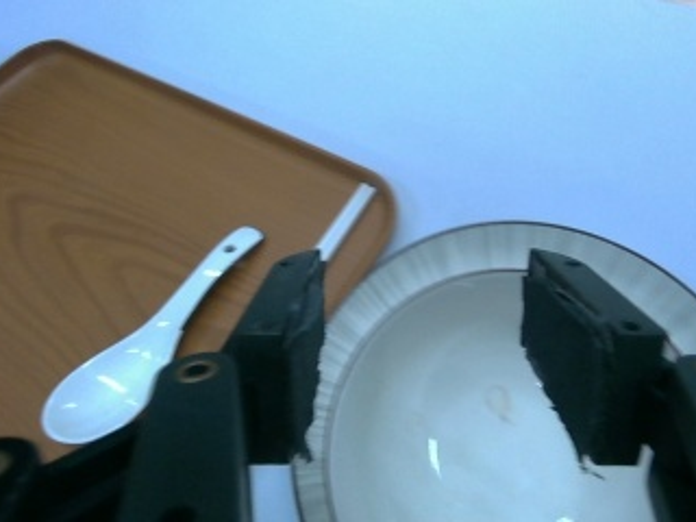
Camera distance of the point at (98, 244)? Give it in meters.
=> 0.302 m.
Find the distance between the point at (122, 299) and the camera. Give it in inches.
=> 10.9 in.
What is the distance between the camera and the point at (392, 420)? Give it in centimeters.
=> 21.3 cm.
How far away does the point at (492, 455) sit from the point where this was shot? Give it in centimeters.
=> 19.9 cm.
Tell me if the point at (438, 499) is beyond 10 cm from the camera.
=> Yes.
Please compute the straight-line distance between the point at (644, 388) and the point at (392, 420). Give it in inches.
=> 6.2 in.
